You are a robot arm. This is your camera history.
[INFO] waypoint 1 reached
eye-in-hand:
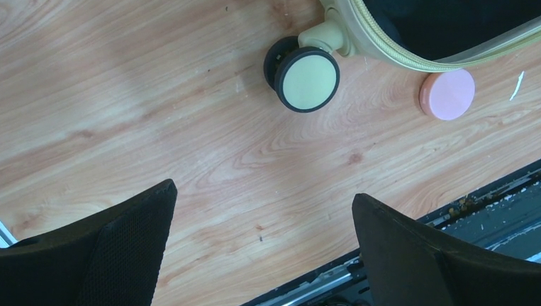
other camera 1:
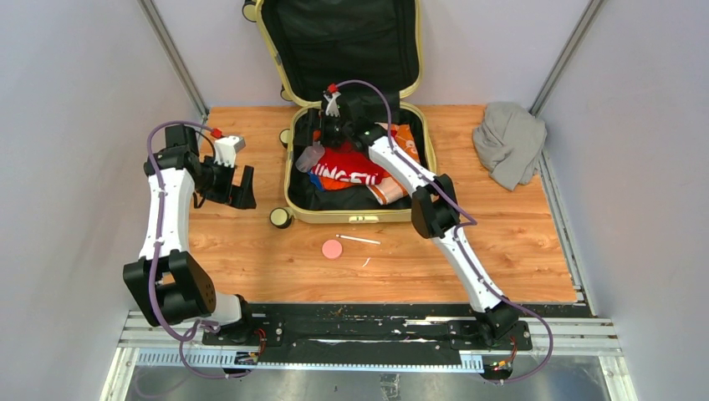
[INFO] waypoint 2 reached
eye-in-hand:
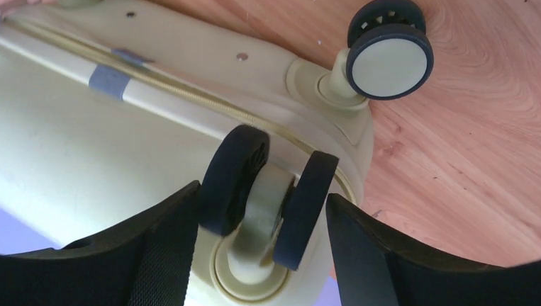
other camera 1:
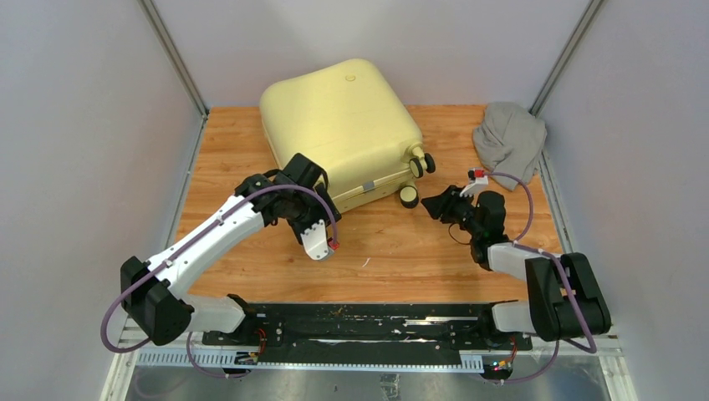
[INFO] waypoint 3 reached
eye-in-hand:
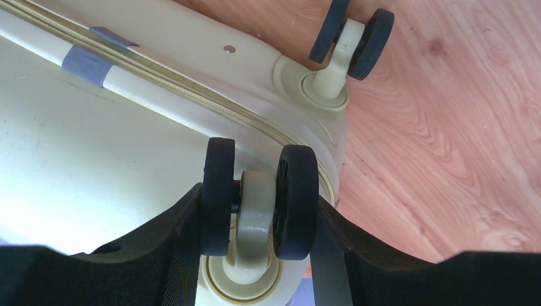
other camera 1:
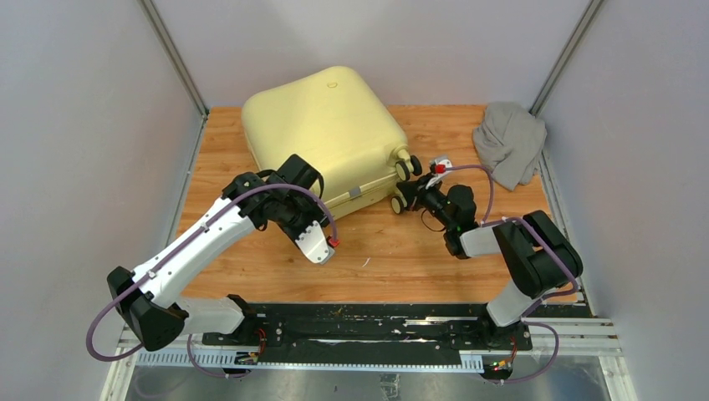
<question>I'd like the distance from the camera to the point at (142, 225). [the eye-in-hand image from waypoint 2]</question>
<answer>approximately 9.5 centimetres</answer>
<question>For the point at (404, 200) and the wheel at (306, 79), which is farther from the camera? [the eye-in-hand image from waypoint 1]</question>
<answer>the point at (404, 200)</answer>
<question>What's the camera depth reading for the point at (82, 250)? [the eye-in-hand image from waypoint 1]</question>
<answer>approximately 8.1 centimetres</answer>
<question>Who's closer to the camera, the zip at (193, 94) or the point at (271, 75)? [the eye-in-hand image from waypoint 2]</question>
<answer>the zip at (193, 94)</answer>
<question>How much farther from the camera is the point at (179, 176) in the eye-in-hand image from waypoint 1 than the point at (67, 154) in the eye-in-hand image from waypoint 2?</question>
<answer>11.2 centimetres</answer>
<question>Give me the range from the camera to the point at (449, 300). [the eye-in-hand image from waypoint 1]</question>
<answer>approximately 7.5 centimetres</answer>
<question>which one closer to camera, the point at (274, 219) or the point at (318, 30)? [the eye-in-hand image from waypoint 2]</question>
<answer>the point at (274, 219)</answer>
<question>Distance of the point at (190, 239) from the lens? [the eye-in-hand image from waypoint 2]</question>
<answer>approximately 13.9 centimetres</answer>
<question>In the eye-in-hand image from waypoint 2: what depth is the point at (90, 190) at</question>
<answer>approximately 18.5 centimetres</answer>
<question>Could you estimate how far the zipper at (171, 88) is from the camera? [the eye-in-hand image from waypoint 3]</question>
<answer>approximately 20.3 centimetres</answer>
